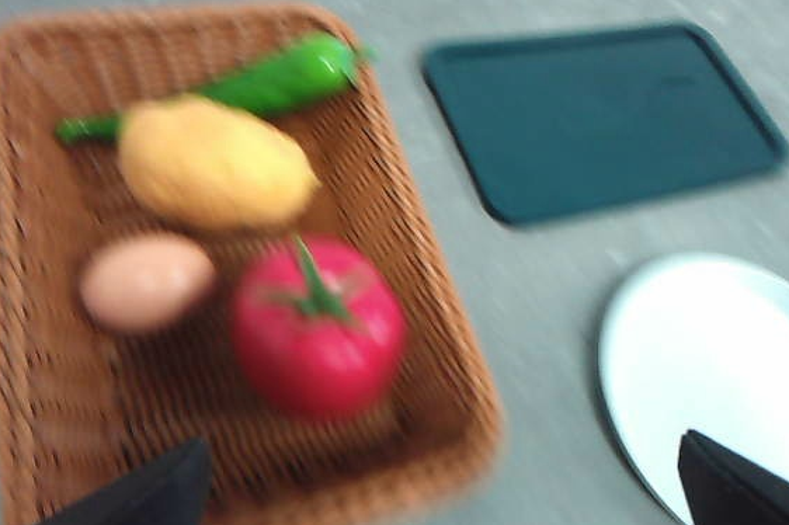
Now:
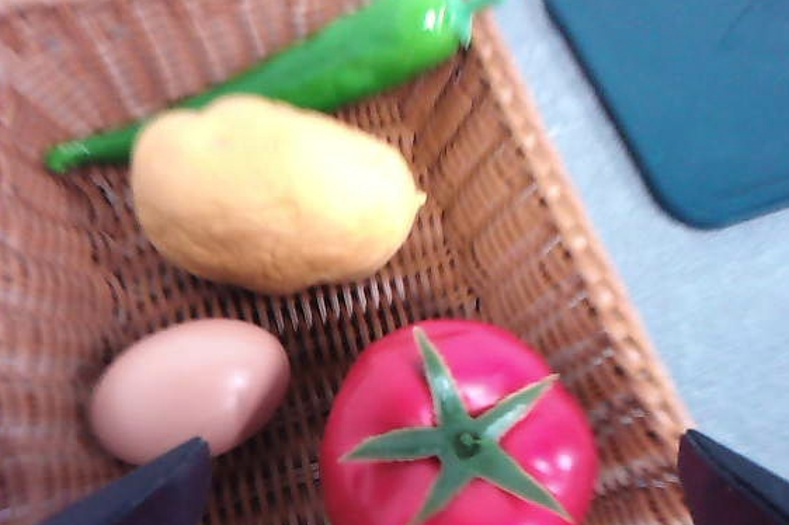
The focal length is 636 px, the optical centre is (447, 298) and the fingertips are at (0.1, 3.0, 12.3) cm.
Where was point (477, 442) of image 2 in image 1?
[327, 299]
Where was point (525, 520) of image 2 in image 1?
[353, 343]
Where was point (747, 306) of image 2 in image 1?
[539, 278]
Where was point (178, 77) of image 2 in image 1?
[153, 90]
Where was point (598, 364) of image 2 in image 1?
[418, 285]
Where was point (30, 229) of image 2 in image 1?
[46, 175]
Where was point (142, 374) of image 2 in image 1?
[118, 264]
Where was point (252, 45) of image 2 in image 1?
[207, 72]
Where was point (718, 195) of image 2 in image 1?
[527, 204]
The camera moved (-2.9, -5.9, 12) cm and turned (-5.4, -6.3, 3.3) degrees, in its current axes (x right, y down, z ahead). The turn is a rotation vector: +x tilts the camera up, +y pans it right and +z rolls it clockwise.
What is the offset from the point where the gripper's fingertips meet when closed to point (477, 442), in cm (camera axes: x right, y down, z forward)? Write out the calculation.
Same point in image 1: (327, 299)
Lens distortion: small
With the camera's turn undone = (327, 299) rotated by (5.4, 6.3, -3.3) degrees = (396, 244)
Disparity in y = 244 - 442 = -198 px
Pixels from centre = 244 - 298 = -54 px
Depth = (focal length × move down - pixels from centre × move ahead) / disparity = (636 × (-5.9) - (-54) × 12) / (-198) = (-3752.4 - (-648)) / (-198) = -3104.4 / (-198) = 15.7 cm
Right of the camera = (x - centre x) × depth / focal length = (477 - 447) × 15.7 / 636 = 0.7 cm
Down from the camera = (y - centre y) × depth / focal length = (442 - 298) × 15.7 / 636 = 3.6 cm
From the fingertips = (right, down, depth) - fingertips = (0.7, 3.6, 15.7) - (0.1, 3.0, 12.3) = (0.6, 0.6, 3.4) cm
If I closed now, would that point be between the fingertips? no
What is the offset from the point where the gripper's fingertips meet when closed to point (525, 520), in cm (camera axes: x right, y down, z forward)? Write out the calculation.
Same point in image 1: (353, 343)
Lens distortion: small
With the camera's turn undone = (353, 343) rotated by (5.4, 6.3, -3.3) degrees = (425, 286)
Disparity in y = 286 - 520 = -234 px
Pixels from centre = 286 - 298 = -12 px
Depth = (focal length × move down - pixels from centre × move ahead) / disparity = (636 × (-5.9) - (-12) × 12) / (-234) = (-3752.4 - (-144)) / (-234) = -3608.4 / (-234) = 15.4 cm
Right of the camera = (x - centre x) × depth / focal length = (525 - 447) × 15.4 / 636 = 1.9 cm
Down from the camera = (y - centre y) × depth / focal length = (520 - 298) × 15.4 / 636 = 5.4 cm
From the fingertips = (right, down, depth) - fingertips = (1.9, 5.4, 15.4) - (0.1, 3.0, 12.3) = (1.8, 2.4, 3.1) cm
If I closed now, would that point be between the fingertips? no
